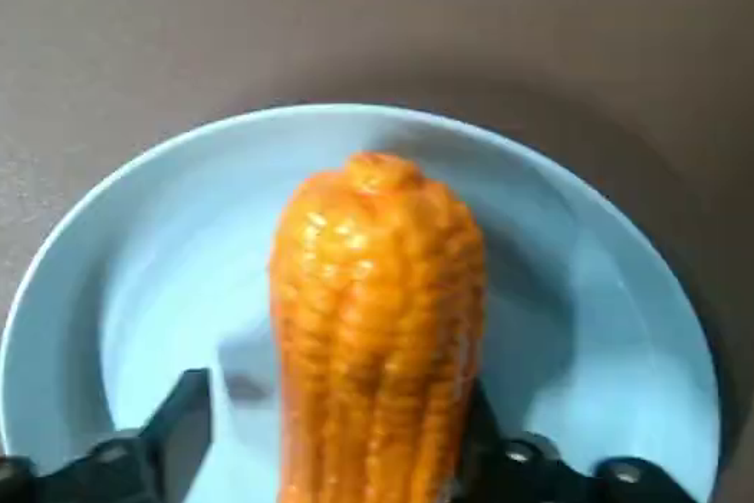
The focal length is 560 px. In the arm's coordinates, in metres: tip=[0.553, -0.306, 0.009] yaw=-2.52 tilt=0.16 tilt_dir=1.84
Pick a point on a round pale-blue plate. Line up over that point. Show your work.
Round pale-blue plate: pixel (590, 318)
Spot straight below the gripper: (333, 386)
Error right in the image ≈ 0.067 m
Error up in the image ≈ 0.025 m
Image right, in the arm's axes = (cos(yaw), sin(yaw)) = (cos(-2.52), sin(-2.52)) = (-0.813, -0.582)
Image up, in the arm's axes = (-sin(yaw), cos(yaw)) = (0.582, -0.813)
Move = error right × image right + error up × image up = 0.067 × (-0.813, -0.582) + 0.025 × (0.582, -0.813) = (-0.040, -0.059) m
Target = tip + move = (0.553, -0.306) + (-0.040, -0.059) = (0.513, -0.365) m
Distance to move = √((-0.040)² + (-0.059)²) = 0.071 m
Lined up already (within 0.02 m)? 0.071 ≥ 0.02, so no
